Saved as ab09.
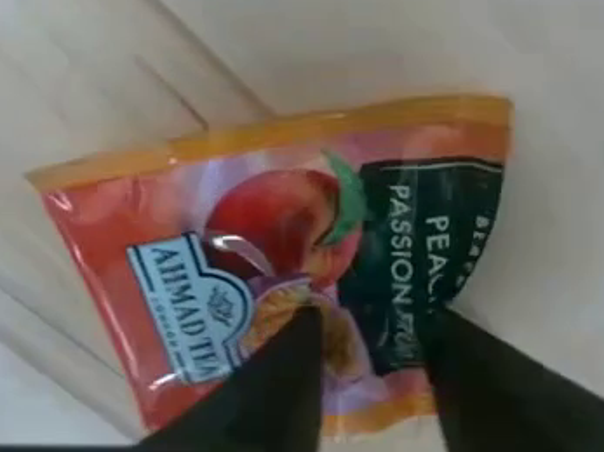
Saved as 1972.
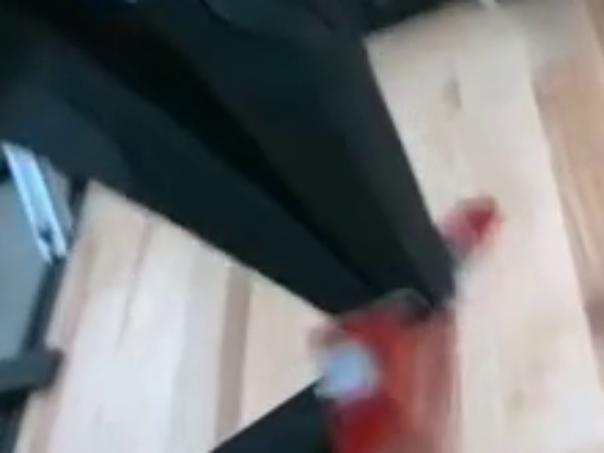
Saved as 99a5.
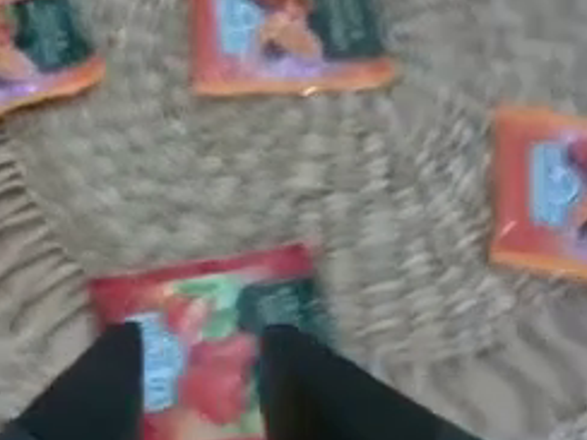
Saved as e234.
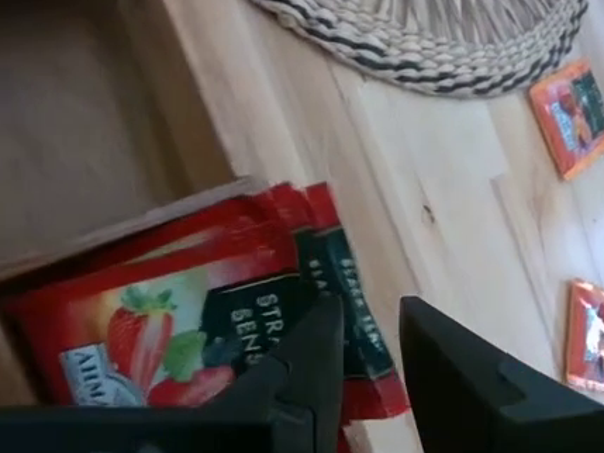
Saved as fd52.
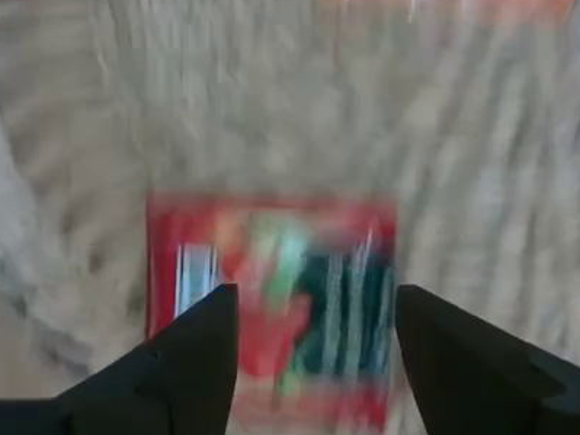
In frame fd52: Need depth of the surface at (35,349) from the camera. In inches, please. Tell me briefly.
The depth is 5.7 inches.

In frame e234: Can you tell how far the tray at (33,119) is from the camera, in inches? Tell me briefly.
Roughly 5.8 inches.

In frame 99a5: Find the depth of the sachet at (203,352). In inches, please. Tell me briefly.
I'd estimate 9.8 inches.

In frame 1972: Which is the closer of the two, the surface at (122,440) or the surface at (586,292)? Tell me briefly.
The surface at (586,292) is the nearer one.

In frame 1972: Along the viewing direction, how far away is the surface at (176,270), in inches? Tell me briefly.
Somewhere near 21.6 inches.

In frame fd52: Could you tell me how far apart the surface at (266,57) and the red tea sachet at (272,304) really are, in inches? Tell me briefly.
About 3.0 inches.

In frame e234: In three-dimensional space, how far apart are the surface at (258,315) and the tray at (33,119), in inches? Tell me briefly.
About 3.9 inches, straight-line.

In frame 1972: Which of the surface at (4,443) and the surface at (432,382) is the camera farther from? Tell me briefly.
The surface at (4,443).

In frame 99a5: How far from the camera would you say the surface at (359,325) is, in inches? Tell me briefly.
10.6 inches or so.

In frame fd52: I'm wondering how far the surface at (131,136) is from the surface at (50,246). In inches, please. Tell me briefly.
They're about 1.7 inches apart.

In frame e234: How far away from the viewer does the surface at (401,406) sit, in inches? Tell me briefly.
Somewhere near 4.7 inches.

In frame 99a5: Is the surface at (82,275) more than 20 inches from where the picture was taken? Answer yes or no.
No.

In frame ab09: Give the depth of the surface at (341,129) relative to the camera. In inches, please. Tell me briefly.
Its depth is about 3.6 inches.

